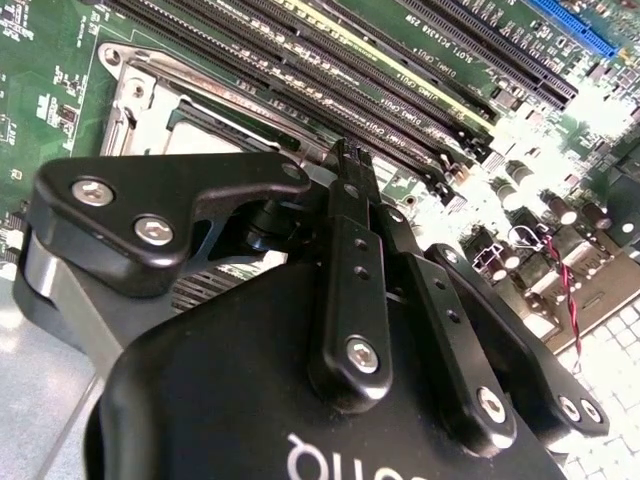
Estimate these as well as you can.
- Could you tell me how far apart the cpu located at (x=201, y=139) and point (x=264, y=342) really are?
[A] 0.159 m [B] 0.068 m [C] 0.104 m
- [C] 0.104 m
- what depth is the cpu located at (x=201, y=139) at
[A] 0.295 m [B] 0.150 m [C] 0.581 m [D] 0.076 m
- [B] 0.150 m
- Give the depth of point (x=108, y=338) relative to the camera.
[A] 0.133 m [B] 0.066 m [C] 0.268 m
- [B] 0.066 m
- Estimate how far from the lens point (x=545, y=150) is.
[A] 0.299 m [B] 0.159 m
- [B] 0.159 m
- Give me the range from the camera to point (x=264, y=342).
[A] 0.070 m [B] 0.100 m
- [A] 0.070 m
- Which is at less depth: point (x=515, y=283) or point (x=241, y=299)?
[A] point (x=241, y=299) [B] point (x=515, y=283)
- [A] point (x=241, y=299)
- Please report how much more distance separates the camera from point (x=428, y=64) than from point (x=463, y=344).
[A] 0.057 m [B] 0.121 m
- [A] 0.057 m
